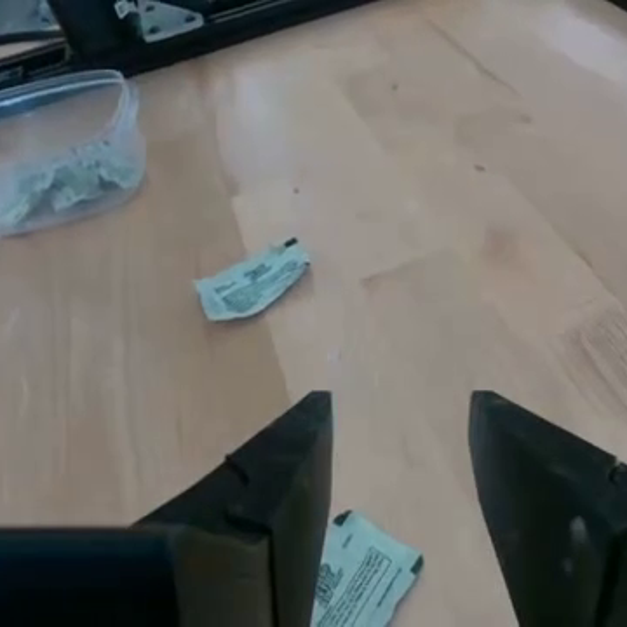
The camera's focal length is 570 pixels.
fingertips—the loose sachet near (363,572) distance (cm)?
9.5 centimeters

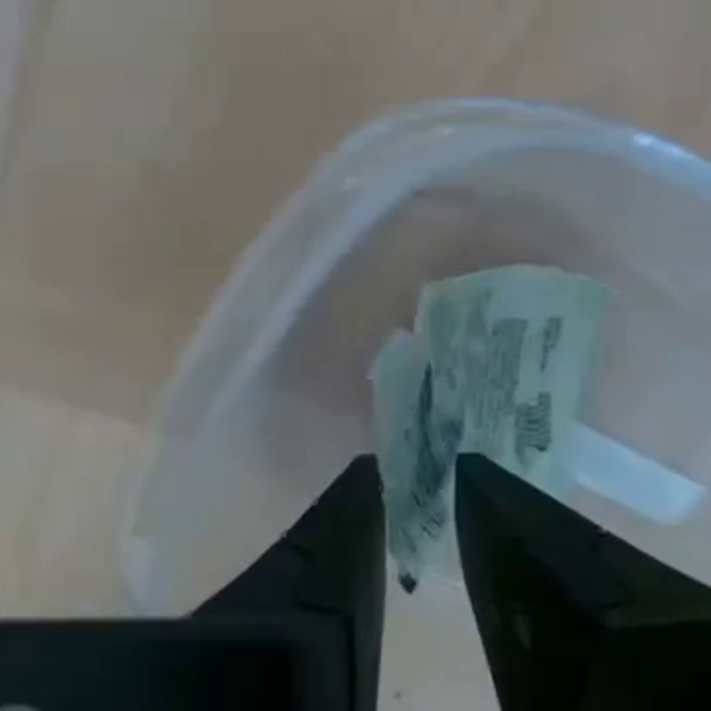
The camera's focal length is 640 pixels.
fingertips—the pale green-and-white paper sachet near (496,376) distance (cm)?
2.2 centimeters

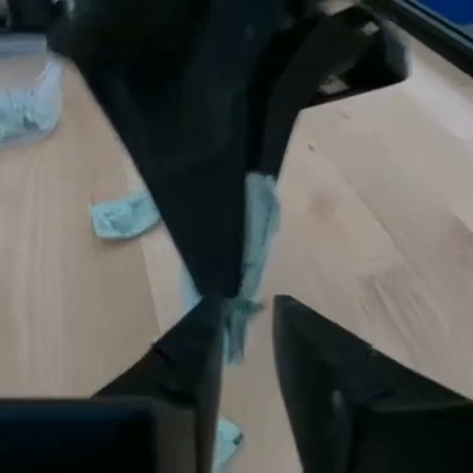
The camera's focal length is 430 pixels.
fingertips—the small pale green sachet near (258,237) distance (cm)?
2.1 centimeters

